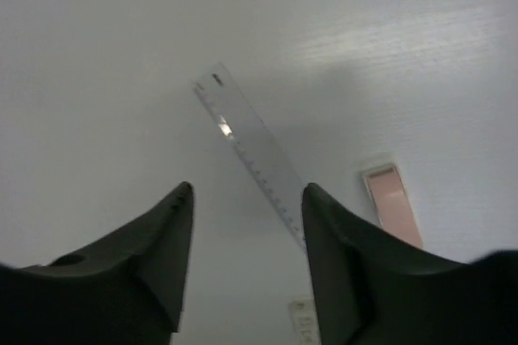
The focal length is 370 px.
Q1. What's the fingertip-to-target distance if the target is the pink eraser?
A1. Measured at the fingertips, my distance to the pink eraser is 15.8 cm.

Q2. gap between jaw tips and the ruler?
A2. Distance from the fingertips to the ruler: 16.1 cm.

